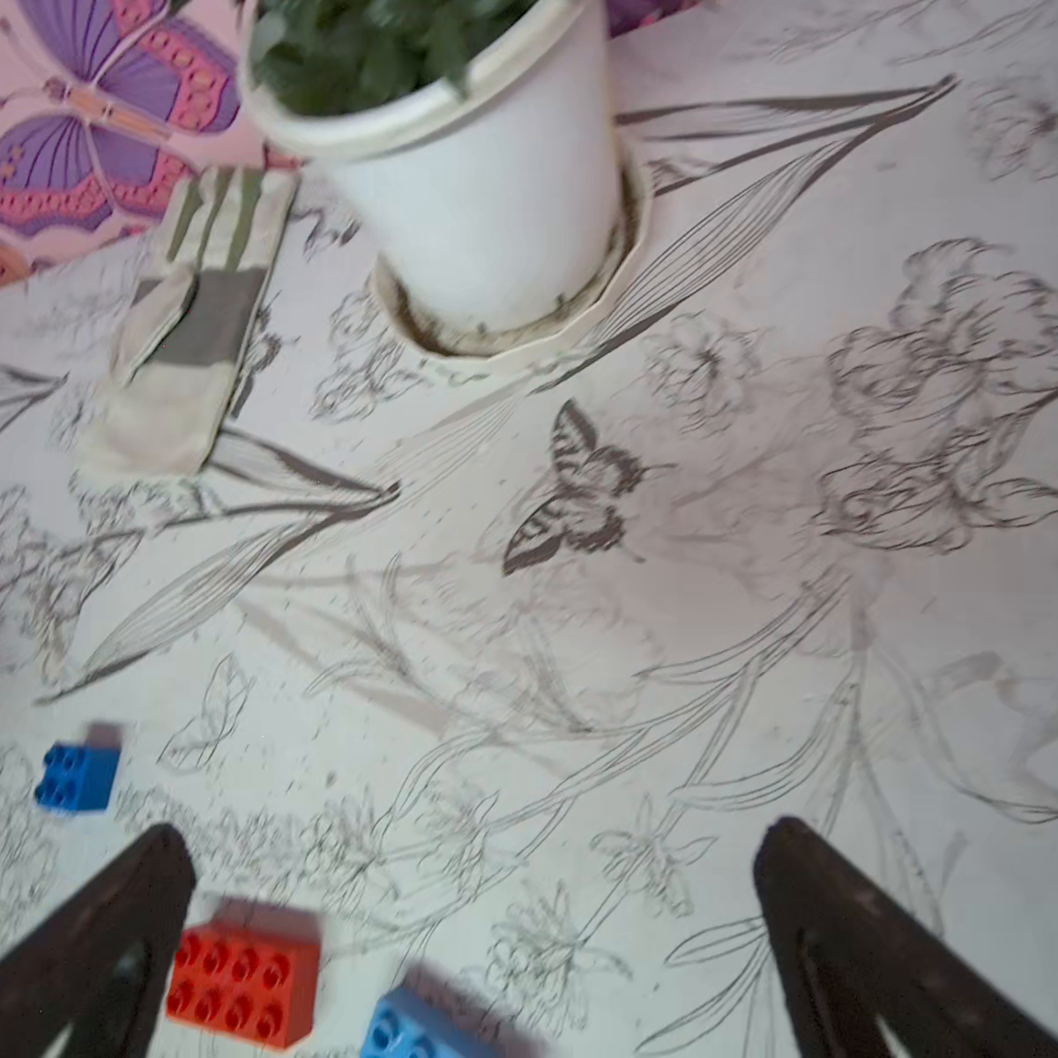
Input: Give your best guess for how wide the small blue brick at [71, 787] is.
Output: 37 millimeters
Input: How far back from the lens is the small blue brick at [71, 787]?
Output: The camera is 319 millimeters from the small blue brick at [71, 787].
